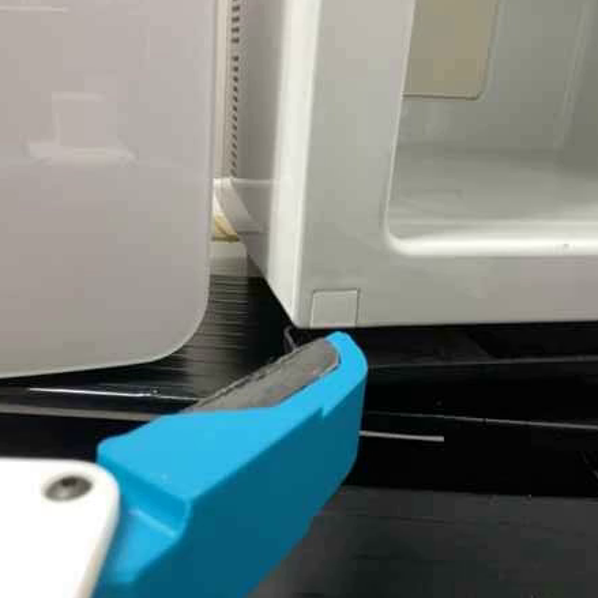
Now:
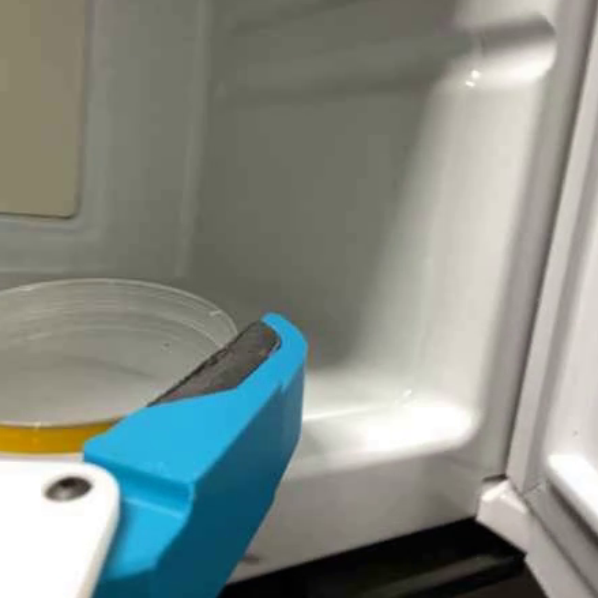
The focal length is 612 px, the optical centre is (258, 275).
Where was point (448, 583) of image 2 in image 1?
out of view
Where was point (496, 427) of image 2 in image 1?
out of view
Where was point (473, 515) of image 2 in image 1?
out of view
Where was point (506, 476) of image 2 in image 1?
out of view
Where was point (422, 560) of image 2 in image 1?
out of view
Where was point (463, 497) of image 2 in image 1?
out of view
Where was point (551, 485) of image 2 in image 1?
out of view
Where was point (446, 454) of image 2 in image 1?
out of view
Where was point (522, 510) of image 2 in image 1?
out of view
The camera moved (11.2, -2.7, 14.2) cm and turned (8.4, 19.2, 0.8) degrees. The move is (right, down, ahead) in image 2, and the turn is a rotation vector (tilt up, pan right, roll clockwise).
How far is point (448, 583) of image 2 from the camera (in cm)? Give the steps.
In image 1: out of view, so can't triangulate
Depth: about 21.1 cm
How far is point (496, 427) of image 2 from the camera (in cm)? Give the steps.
In image 1: out of view, so can't triangulate
Depth: about 22.1 cm
